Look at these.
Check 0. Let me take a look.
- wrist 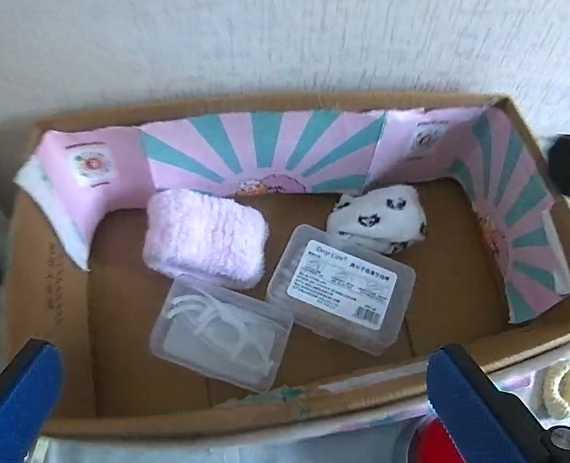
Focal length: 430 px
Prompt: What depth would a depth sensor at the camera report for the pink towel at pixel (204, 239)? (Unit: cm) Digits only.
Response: 27.5

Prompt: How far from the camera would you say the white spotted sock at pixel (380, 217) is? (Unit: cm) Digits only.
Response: 30.1

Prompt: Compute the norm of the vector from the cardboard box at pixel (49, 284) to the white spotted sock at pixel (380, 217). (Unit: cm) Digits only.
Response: 22.4

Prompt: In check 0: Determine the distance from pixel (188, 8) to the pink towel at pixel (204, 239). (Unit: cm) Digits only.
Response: 14.4

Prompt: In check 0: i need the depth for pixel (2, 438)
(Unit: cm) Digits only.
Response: 6.8

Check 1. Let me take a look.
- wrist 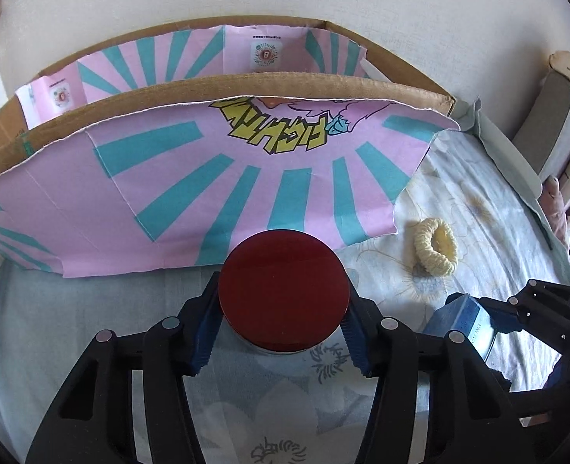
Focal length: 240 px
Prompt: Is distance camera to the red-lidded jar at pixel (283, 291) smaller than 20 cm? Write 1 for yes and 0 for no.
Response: 1

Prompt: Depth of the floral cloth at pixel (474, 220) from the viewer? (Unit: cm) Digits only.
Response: 19.5

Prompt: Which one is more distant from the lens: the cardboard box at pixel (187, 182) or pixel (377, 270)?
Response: pixel (377, 270)

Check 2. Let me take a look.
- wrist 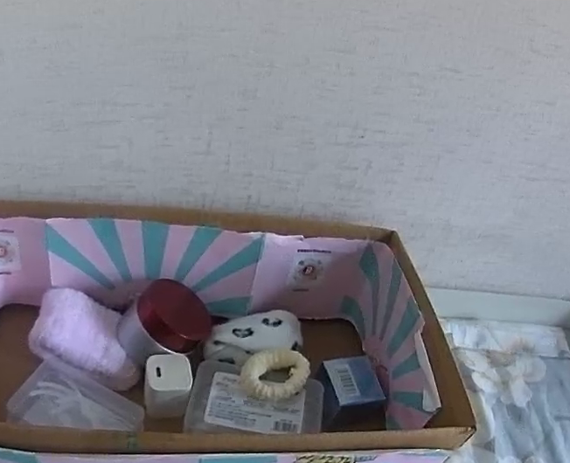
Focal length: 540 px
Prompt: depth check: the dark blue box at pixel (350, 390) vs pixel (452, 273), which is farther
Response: pixel (452, 273)

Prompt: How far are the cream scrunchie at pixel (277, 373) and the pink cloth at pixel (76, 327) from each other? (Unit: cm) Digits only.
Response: 14.2

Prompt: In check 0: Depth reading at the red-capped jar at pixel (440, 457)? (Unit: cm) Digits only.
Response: 21.9

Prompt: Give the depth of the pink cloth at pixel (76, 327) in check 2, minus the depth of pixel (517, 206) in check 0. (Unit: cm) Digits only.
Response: 5.1

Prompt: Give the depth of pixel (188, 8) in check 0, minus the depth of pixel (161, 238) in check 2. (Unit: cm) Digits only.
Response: -15.9

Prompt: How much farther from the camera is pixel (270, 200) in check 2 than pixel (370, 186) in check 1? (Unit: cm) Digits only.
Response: 25.1

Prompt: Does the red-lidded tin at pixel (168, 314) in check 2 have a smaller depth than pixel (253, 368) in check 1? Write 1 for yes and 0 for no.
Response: 0

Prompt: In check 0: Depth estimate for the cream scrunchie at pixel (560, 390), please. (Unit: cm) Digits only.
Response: 28.7

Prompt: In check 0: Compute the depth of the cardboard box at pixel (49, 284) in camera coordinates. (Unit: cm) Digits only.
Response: 23.2

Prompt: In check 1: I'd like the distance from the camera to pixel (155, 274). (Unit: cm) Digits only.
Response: 14.0

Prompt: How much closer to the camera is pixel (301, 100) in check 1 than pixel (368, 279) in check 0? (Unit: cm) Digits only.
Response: 20.3

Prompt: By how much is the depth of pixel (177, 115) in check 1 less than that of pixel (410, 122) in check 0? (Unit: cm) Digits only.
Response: 20.9

